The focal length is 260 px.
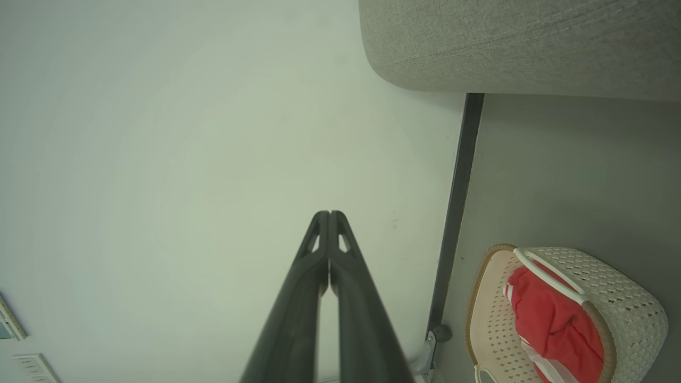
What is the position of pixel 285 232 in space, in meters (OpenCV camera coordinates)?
(-0.148, 0.053, 0.686)

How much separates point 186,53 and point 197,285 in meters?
0.553

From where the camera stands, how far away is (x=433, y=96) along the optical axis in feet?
1.954

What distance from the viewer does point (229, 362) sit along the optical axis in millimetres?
848

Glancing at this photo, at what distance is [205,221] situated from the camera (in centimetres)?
62.7

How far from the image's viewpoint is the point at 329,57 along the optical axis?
1.713 ft

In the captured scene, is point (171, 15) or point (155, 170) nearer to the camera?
point (171, 15)

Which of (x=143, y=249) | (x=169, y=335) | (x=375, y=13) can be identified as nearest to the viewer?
(x=375, y=13)

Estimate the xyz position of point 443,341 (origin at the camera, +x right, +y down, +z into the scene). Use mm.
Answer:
(358, 456, 908)

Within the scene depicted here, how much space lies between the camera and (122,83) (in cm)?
46.9

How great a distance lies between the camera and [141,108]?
1.624ft

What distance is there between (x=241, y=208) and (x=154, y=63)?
331 millimetres

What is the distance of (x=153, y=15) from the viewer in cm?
43.4

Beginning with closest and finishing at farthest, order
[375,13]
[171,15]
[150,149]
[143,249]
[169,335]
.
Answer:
[375,13], [171,15], [150,149], [143,249], [169,335]

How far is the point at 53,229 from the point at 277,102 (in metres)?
0.570

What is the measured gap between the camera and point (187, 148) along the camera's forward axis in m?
0.547

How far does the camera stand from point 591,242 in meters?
0.420

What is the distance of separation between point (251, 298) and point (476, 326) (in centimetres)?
59.0

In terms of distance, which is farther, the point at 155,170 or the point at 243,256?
the point at 243,256

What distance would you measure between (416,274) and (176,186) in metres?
0.711

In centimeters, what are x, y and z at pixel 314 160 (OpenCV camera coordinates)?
(-6.4, -12.2, 61.5)

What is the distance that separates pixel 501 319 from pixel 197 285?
0.746 meters

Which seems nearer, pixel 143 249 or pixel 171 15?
pixel 171 15
